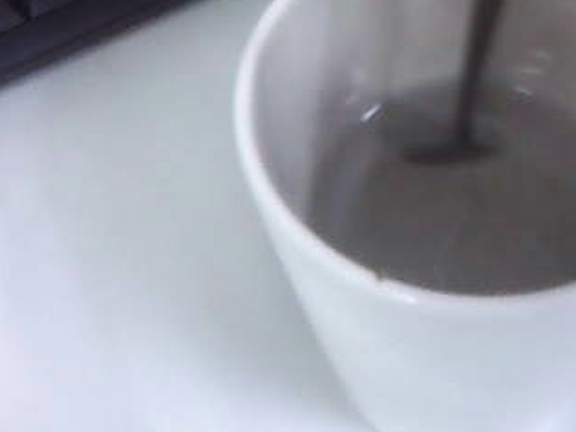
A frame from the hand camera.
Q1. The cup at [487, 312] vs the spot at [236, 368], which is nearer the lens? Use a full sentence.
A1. Out of the cup at [487, 312] and the spot at [236, 368], closest to the camera is the cup at [487, 312].

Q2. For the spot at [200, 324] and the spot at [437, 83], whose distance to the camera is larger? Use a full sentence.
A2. In this photo, of the spot at [200, 324] and the spot at [437, 83], the more distant one is the spot at [200, 324].

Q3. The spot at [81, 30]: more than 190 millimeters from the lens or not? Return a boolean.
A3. true

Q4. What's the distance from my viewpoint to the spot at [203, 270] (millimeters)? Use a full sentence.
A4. The estimated depth of the spot at [203, 270] from the camera is 267 millimeters.

